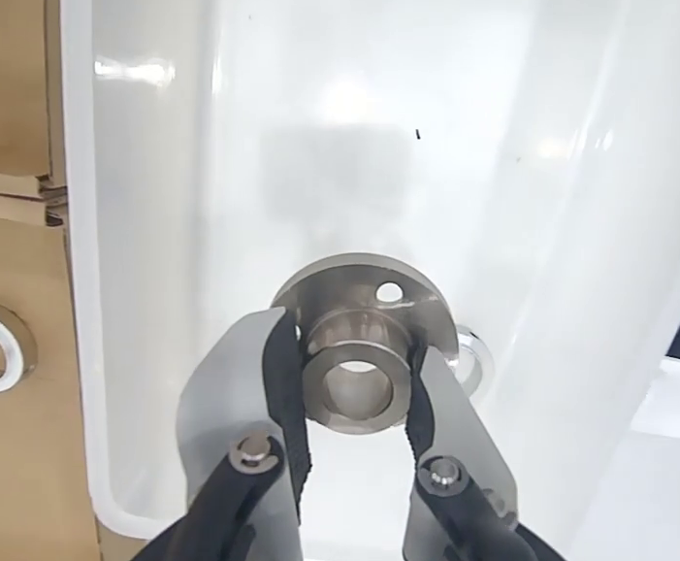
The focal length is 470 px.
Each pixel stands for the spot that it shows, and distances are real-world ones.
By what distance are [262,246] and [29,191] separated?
0.334ft

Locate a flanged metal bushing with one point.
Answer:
(361, 290)

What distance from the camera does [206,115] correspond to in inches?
8.85

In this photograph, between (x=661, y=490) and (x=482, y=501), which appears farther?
(x=661, y=490)

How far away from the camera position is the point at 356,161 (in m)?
0.23

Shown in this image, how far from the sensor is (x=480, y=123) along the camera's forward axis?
0.732 ft

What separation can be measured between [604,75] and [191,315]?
0.23 m

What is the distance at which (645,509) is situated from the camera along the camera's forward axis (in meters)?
1.20

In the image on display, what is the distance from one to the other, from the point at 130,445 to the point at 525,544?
0.17m

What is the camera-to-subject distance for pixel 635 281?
24.2 cm

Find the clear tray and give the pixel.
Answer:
(78, 251)

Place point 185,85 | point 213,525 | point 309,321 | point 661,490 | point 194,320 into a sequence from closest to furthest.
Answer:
1. point 213,525
2. point 309,321
3. point 185,85
4. point 194,320
5. point 661,490

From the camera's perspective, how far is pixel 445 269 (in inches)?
9.52

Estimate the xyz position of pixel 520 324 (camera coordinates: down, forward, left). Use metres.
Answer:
(0.024, 0.249, -0.098)

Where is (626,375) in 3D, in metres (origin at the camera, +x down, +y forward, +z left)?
(0.048, 0.233, -0.150)

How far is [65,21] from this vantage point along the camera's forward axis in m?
0.13

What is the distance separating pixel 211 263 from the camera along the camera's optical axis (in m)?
0.24

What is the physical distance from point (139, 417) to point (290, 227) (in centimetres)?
11.4

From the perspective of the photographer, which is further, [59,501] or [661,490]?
[661,490]
